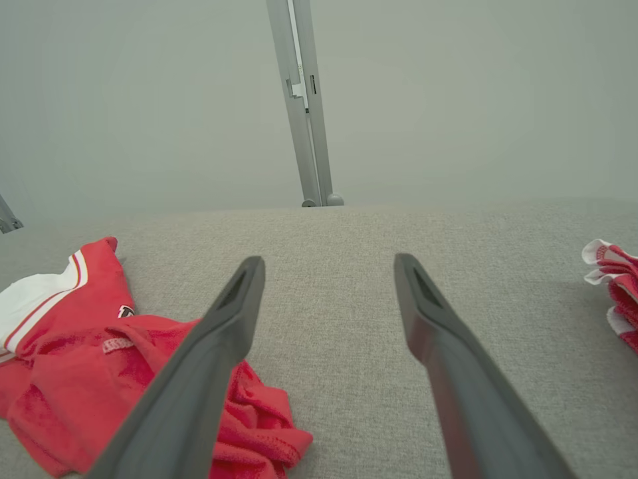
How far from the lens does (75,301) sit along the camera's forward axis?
0.922 ft

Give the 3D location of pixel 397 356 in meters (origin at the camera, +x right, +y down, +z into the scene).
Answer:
(0.055, 0.082, 0.230)

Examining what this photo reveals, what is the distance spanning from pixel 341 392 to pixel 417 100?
59.1 cm

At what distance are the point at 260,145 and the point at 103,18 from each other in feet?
1.33

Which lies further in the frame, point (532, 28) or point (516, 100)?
point (516, 100)

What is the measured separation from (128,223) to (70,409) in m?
0.36

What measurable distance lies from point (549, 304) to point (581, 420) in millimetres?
94

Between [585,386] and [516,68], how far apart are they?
580 millimetres

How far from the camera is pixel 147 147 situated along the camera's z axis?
2.603 ft

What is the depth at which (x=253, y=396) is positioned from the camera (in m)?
0.18

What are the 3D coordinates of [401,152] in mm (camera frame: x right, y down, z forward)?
(177, -185, 700)

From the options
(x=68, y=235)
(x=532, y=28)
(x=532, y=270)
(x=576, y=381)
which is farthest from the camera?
(x=532, y=28)

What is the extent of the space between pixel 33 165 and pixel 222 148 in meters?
0.59

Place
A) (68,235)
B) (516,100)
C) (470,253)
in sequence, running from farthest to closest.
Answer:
(516,100) → (68,235) → (470,253)

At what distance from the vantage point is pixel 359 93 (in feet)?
2.15

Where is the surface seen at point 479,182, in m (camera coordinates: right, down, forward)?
(0.345, -0.122, 0.703)

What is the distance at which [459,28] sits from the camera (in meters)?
0.56

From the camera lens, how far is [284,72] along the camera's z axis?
650 mm

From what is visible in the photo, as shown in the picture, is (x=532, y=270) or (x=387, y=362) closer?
(x=387, y=362)

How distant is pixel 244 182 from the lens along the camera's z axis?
0.80 m

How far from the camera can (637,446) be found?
0.17 meters

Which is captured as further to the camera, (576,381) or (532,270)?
(532,270)

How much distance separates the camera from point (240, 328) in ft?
0.28
